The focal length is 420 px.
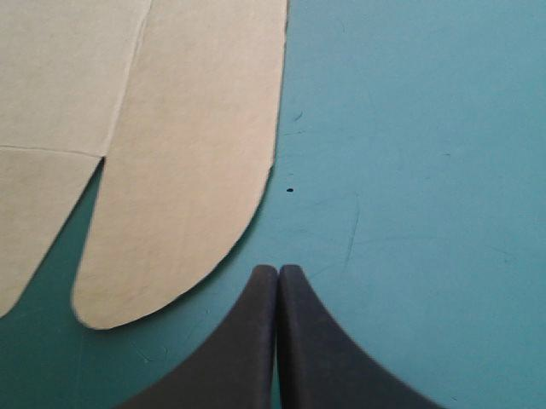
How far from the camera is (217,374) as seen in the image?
6.8cm

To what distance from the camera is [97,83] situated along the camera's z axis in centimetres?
24.1

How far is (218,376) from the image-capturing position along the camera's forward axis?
6.8 cm

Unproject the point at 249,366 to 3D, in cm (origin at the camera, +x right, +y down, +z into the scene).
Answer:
(-0.4, 3.0, 7.1)

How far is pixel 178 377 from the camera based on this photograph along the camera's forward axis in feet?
0.220

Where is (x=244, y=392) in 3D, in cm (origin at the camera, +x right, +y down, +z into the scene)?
(-0.4, 3.1, 6.2)

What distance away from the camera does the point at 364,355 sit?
7.6 cm

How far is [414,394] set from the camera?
6.3cm

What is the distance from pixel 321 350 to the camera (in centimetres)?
7.7

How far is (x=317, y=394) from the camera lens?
0.203 feet

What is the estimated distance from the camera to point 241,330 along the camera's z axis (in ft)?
0.274

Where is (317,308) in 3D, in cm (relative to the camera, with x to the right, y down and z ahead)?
(1.0, 2.7, 9.4)

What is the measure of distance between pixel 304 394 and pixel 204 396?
0.047 feet
